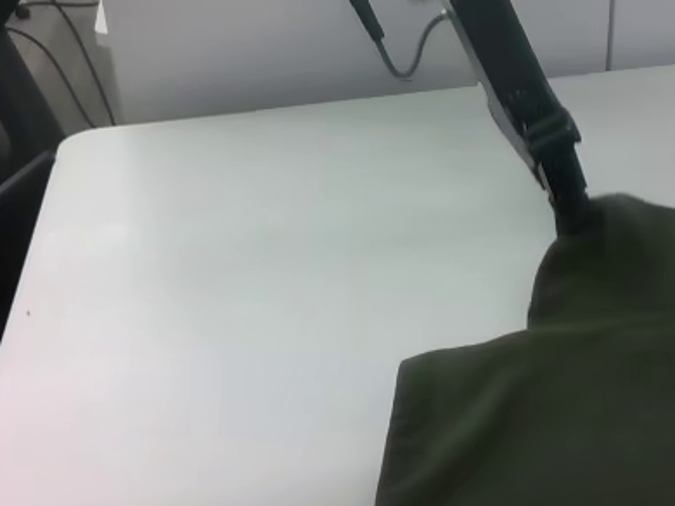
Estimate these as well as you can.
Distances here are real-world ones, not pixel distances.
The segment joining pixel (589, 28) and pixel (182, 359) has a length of 18 inches.
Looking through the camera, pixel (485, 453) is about 18 inches away.
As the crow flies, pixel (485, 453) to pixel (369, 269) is 7 inches.
